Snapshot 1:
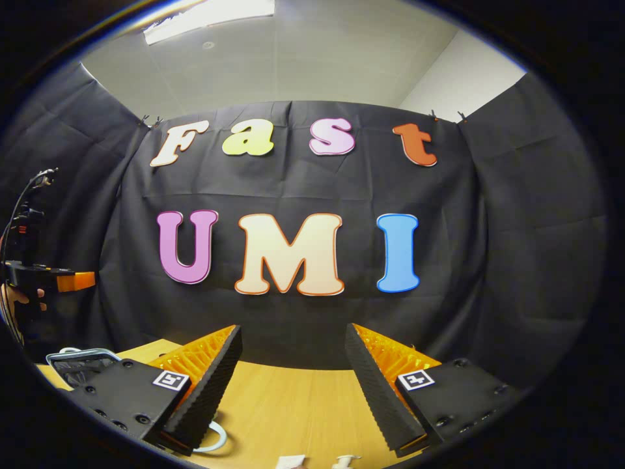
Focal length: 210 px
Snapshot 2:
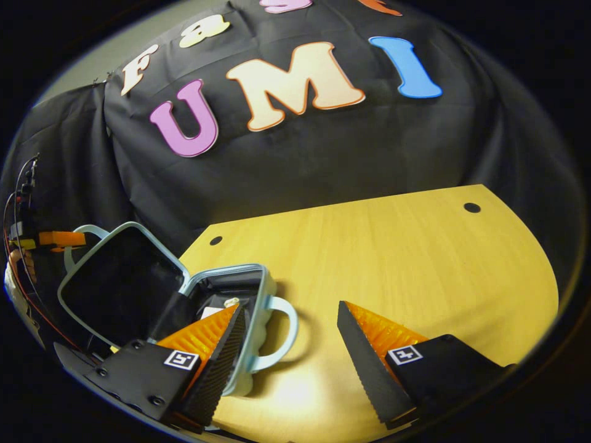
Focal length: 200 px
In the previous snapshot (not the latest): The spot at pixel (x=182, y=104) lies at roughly 199.0 cm from the camera.
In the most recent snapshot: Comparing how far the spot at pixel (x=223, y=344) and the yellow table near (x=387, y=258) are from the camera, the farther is the yellow table near (x=387, y=258).
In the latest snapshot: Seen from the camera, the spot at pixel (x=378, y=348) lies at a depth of 7.7 cm.
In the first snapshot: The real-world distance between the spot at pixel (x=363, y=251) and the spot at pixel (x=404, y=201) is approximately 31.1 cm.
